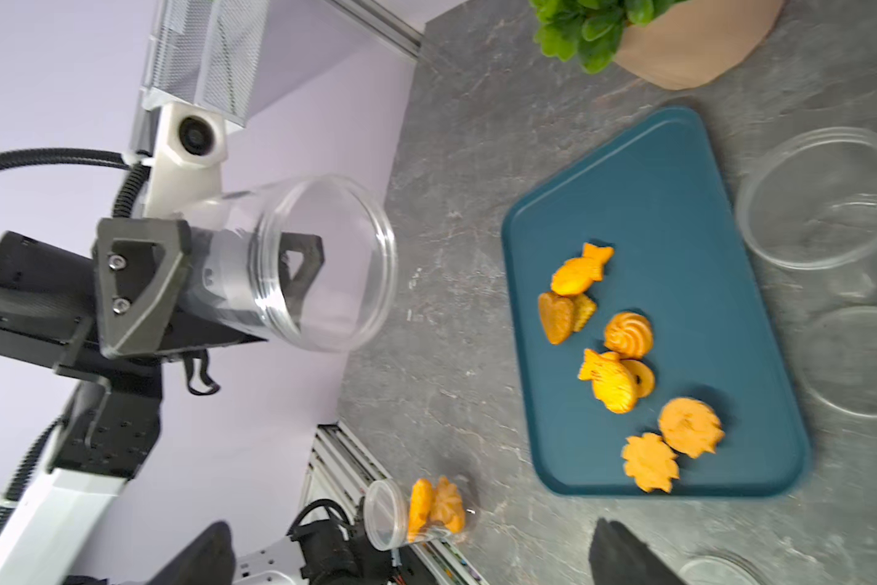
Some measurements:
- the lid @ <386, 512> z-depth (cm): 43.5
- the lid @ <386, 512> L/R of the gripper: left
- the blue tray @ <640, 198> along-axis offset from the gripper tips (cm): 32.9
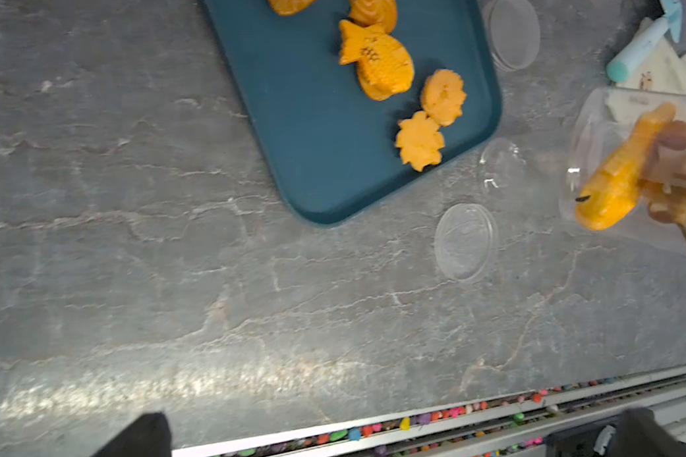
- the lid @ <464, 230> z-depth (cm): 38.7
- the lid @ <464, 230> L/R of the gripper: right
